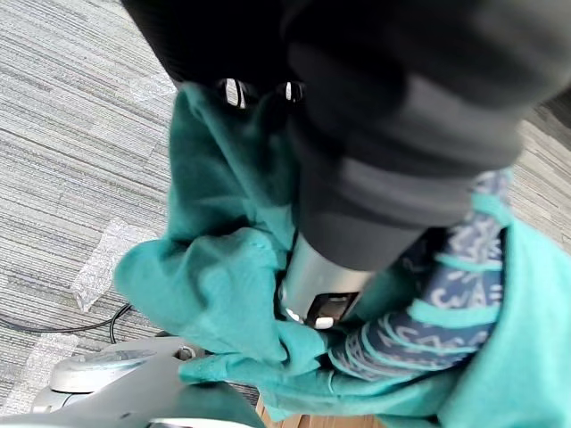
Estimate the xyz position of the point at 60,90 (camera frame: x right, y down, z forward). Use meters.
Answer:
(-0.549, -0.311, 0.632)

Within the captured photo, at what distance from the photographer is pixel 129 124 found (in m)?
0.669

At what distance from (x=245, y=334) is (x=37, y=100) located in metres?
0.832

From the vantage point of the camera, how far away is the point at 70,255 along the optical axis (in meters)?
0.555

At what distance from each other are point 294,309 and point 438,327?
44mm

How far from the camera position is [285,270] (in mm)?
86

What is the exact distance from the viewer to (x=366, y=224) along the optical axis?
0.067 meters

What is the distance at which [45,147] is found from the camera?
59.0cm

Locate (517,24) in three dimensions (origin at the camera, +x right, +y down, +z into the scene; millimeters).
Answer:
(34, -30, 41)

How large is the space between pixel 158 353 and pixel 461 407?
0.238 meters

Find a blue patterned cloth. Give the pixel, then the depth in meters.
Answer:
(445,321), 0.080 meters

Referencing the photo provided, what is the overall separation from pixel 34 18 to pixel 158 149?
448 mm

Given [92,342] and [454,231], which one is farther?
[92,342]

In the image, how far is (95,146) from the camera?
627mm

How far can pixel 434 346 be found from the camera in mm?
84

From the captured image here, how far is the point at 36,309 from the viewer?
51.3 centimetres

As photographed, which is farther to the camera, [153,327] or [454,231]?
[153,327]

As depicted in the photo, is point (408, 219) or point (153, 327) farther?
point (153, 327)
